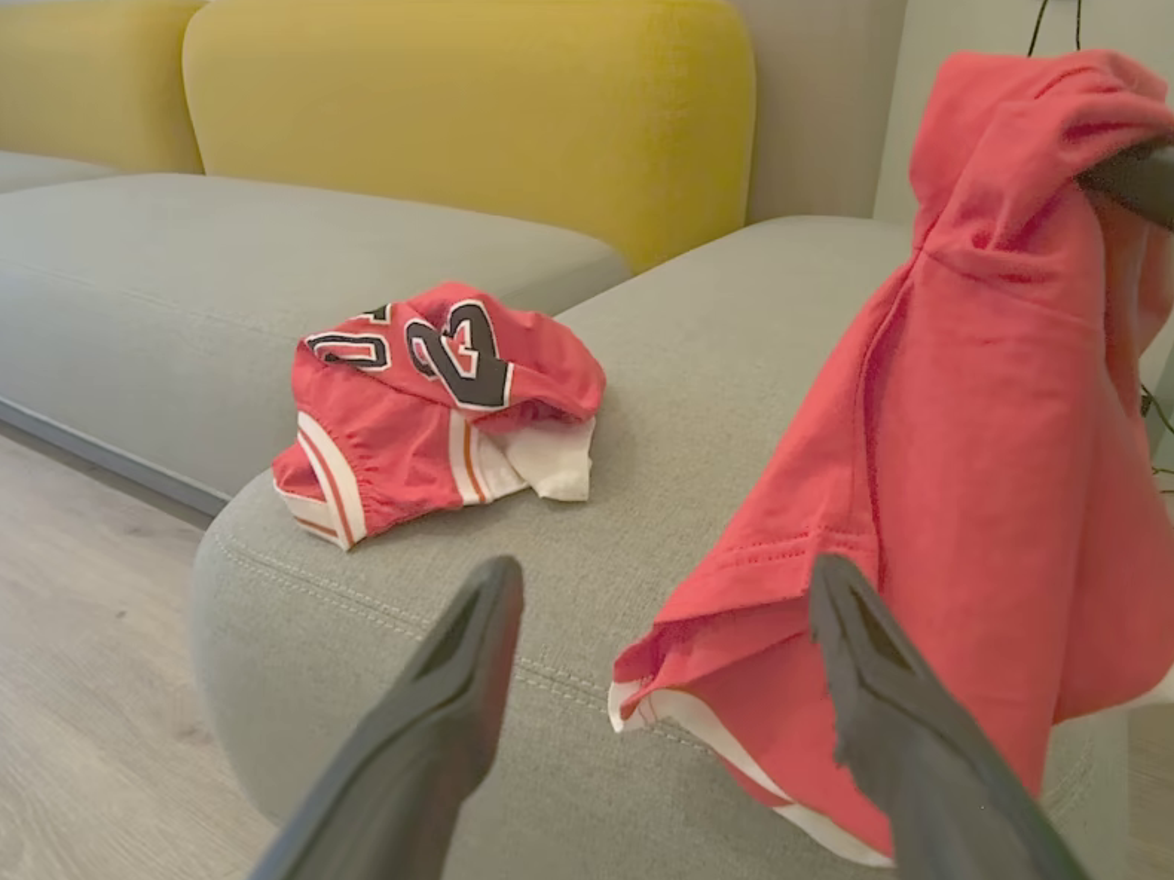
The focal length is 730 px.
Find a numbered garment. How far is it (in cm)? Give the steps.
Position in the image: (424, 409)
Edge pixels: (292, 438), (604, 373)
Span in pixels = sqrt((604 - 292)^2 + (438 - 373)^2) = 319 px
Actual span ≈ 18.3 cm
Distance = focal length * actual span / span in pixels = 730 * 18.3 / 319 = 41.9 cm
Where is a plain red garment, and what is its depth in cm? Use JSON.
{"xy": [1002, 425], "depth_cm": 17.5}
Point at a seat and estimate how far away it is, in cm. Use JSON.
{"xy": [703, 364], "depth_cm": 56.8}
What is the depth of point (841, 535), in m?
0.202
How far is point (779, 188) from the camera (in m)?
1.288
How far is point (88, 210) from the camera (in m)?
1.052
